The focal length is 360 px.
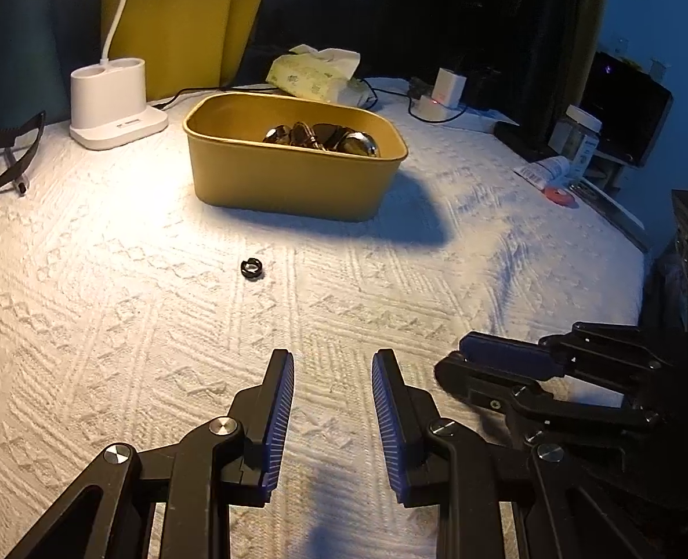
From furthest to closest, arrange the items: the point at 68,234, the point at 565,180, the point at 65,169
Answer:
the point at 565,180, the point at 65,169, the point at 68,234

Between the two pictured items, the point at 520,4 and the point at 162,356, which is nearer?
the point at 162,356

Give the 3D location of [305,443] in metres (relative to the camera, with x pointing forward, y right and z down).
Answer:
(0.139, -0.016, 0.069)

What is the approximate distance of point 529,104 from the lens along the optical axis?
2.920 ft

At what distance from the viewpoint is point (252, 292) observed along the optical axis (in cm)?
19.3

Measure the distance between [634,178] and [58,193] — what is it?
201.0cm

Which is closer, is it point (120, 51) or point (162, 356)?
point (162, 356)

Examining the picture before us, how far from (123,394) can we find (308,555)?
0.102 m

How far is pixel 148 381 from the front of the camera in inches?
5.47

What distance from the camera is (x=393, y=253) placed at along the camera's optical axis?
0.247 metres

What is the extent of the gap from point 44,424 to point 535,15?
4.121 ft

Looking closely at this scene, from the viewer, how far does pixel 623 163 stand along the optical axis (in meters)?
1.144

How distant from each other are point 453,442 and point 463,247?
0.217 metres

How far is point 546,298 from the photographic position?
0.247 metres

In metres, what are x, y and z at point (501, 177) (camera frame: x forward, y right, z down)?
(0.401, 0.197, -0.125)

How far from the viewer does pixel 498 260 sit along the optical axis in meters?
0.260

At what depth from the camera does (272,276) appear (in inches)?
8.09
